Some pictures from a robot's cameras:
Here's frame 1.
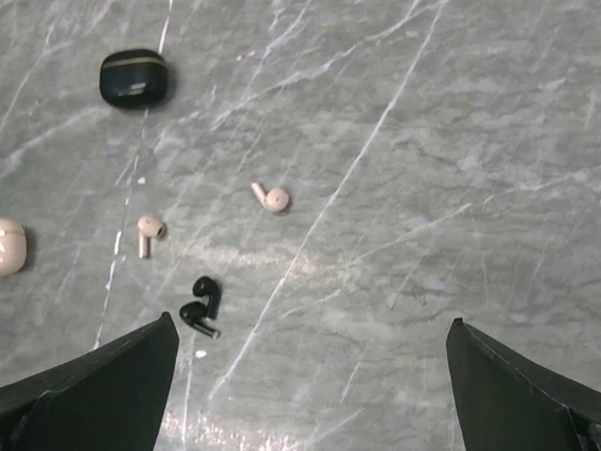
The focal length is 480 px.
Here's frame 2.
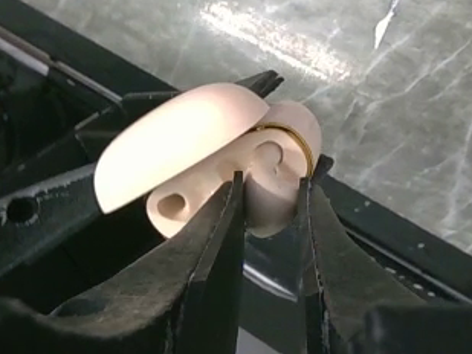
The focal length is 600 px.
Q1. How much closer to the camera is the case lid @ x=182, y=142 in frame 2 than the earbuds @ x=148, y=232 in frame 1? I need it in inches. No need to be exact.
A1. 9

